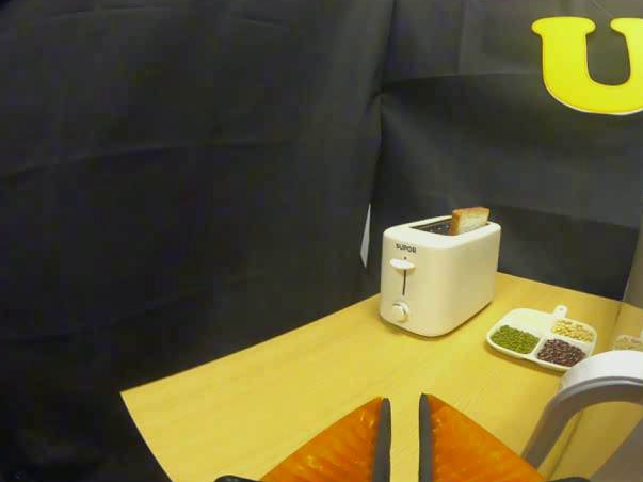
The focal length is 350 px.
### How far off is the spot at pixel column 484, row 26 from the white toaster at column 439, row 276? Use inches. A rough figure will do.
30 in.

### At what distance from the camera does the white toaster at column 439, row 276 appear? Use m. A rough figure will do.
0.43 m.

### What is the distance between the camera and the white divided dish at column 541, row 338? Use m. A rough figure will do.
0.41 m.

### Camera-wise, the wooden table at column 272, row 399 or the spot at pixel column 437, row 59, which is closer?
The wooden table at column 272, row 399.

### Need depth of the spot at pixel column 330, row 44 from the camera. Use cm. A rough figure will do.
73 cm.

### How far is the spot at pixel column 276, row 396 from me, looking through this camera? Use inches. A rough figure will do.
15 in.

